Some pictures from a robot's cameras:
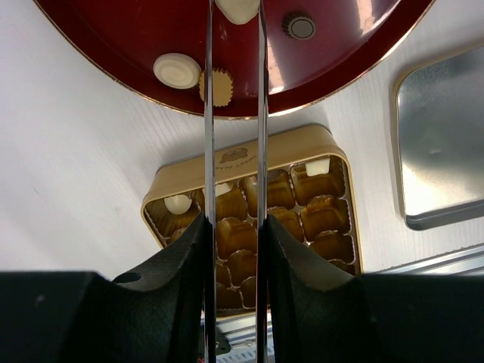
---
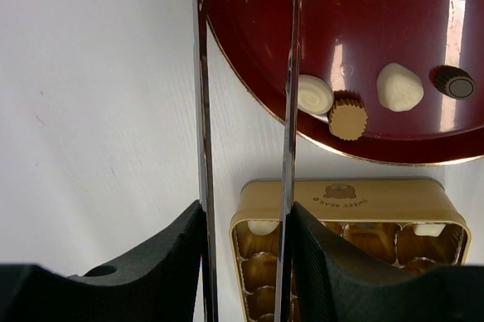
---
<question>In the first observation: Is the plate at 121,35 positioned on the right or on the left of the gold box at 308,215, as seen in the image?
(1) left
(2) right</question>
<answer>1</answer>
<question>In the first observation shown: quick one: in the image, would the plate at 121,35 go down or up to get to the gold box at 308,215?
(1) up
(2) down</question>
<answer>2</answer>
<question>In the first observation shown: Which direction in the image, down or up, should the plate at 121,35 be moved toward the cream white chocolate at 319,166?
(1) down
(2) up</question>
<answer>1</answer>
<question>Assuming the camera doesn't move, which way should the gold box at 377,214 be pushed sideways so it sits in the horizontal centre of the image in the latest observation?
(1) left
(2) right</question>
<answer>1</answer>
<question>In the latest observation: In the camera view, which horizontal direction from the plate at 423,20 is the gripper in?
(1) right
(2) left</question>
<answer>2</answer>
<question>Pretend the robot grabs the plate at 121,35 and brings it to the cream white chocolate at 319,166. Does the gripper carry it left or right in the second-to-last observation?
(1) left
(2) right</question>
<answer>2</answer>
